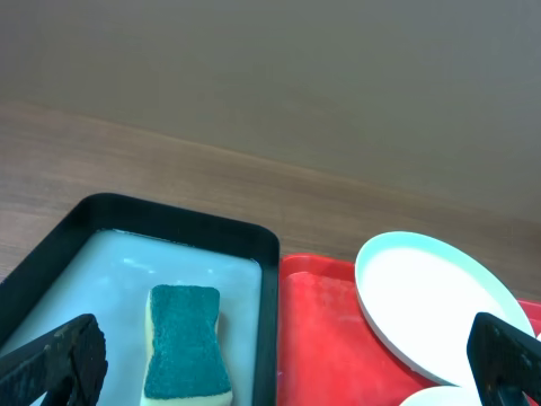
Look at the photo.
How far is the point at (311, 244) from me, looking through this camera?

The distance from the camera to the point at (311, 244) comes out to 44.3 centimeters.

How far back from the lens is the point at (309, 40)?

From the viewpoint of this photo, the point at (309, 40) is 52.7 centimeters away.

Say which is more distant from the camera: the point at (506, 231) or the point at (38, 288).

Comparing how far the point at (506, 231) and the point at (38, 288) are from the camera, the farther is the point at (506, 231).

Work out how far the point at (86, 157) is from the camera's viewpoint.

The estimated depth of the point at (86, 157) from the camera is 49.2 centimeters.

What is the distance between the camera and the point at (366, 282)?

Looking through the camera, the point at (366, 282) is about 36.8 centimeters away.

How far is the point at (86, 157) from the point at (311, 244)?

The point at (86, 157) and the point at (311, 244) are 31.7 centimeters apart.

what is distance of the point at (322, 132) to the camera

The camera sees the point at (322, 132) at a depth of 60.1 centimeters.

